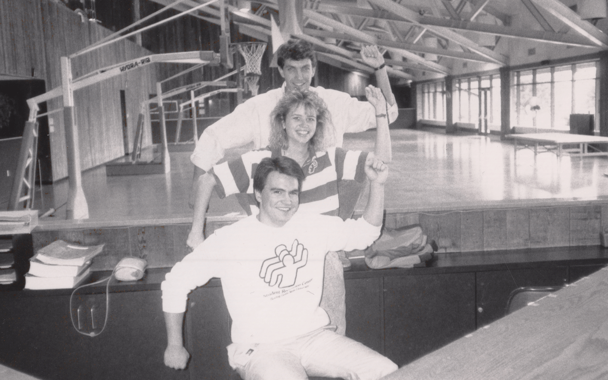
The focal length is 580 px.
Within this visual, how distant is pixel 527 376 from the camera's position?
3.05 feet

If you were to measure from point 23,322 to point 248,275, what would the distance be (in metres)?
1.64

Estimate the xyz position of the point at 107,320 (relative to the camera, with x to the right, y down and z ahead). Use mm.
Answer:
(-1035, 687, 3064)

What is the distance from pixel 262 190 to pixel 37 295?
161 centimetres

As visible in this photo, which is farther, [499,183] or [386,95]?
[499,183]

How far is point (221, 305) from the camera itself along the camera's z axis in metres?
3.10

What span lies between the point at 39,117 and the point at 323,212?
10.2 m

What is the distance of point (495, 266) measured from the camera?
3.22 meters

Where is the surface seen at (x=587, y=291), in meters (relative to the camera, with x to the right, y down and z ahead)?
(0.62, 0.22, 1.29)

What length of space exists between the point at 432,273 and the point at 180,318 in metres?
1.59

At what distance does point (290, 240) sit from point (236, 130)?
100cm

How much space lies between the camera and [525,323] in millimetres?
1126

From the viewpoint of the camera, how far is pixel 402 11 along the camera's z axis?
14359 mm

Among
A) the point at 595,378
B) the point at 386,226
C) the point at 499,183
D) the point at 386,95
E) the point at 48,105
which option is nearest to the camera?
the point at 595,378

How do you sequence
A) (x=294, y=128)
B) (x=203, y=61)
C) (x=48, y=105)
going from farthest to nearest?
1. (x=48, y=105)
2. (x=203, y=61)
3. (x=294, y=128)

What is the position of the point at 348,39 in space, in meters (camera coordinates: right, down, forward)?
(1.51, -5.10, 19.78)

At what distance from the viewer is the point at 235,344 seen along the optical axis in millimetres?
2096

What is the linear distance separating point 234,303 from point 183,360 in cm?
26

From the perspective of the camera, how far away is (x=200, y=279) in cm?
213

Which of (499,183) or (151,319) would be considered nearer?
(151,319)

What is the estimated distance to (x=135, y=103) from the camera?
1952 centimetres

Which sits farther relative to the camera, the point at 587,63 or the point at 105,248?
the point at 587,63

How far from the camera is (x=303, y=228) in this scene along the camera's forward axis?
7.29 ft
